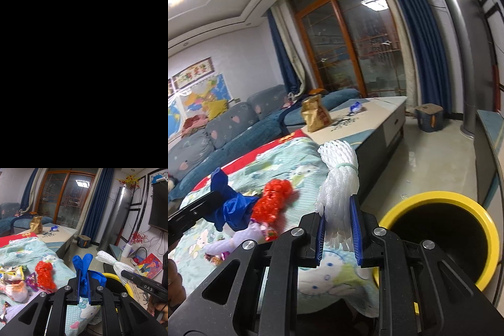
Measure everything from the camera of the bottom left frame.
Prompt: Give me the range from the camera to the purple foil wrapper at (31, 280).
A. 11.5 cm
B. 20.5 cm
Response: B.

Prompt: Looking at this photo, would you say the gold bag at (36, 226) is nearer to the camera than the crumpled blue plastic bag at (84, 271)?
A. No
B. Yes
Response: A.

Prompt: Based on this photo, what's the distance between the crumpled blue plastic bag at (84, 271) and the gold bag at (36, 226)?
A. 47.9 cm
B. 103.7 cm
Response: B.

